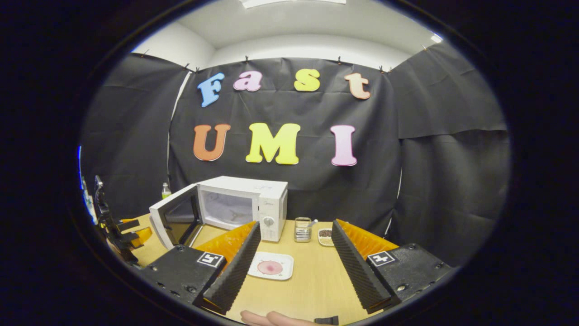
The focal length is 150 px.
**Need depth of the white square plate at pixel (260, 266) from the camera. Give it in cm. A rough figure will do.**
Roughly 37 centimeters

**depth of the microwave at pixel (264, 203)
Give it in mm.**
Roughly 509 millimeters

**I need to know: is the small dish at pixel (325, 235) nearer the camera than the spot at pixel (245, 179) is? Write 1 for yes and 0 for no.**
1

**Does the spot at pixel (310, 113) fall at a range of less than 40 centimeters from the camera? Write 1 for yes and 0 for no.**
0

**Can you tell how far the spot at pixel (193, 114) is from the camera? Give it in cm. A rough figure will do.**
Roughly 89 centimeters

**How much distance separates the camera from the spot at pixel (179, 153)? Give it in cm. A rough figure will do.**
Roughly 89 centimeters

